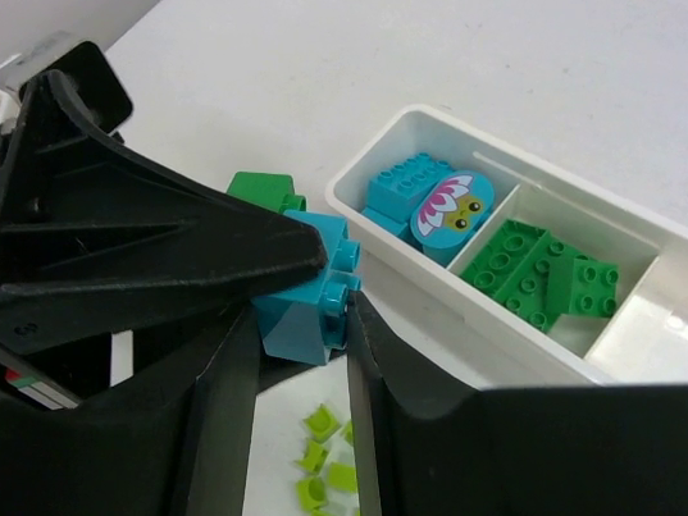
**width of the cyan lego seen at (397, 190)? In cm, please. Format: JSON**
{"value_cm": 3.1}

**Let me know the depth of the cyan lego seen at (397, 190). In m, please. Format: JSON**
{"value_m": 0.323}

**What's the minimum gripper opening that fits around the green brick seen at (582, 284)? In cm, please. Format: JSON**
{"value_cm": 3.6}

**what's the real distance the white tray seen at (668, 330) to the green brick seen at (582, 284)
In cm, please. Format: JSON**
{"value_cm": 6.3}

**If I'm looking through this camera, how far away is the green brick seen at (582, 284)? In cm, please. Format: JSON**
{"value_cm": 27.8}

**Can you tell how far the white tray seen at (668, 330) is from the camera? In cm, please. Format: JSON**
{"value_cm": 28.9}

